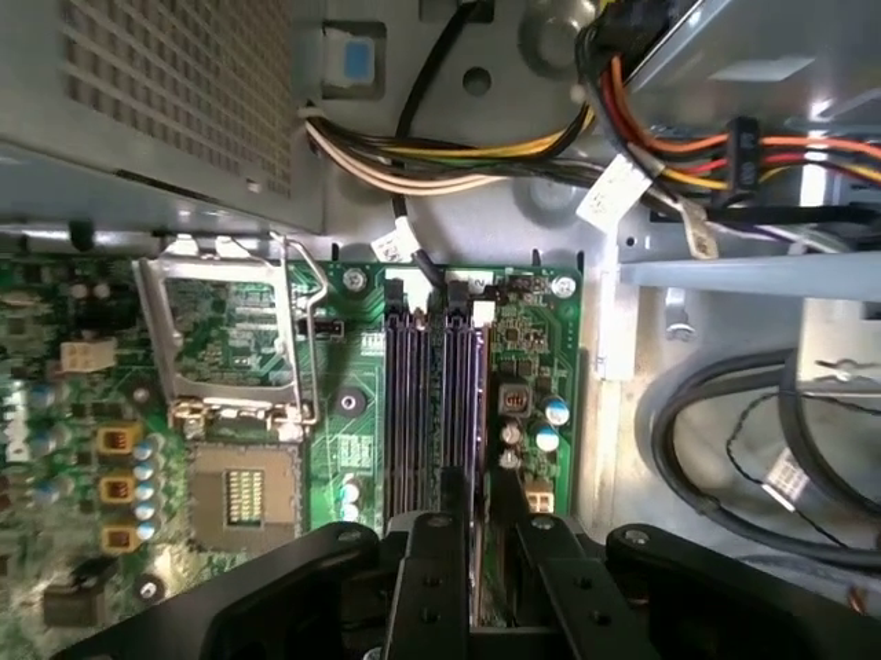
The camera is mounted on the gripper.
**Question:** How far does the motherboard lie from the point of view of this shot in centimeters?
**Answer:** about 19.3 centimetres

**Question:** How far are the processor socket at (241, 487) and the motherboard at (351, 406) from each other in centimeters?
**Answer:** about 5.1 centimetres

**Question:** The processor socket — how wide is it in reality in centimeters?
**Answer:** about 4.0 centimetres

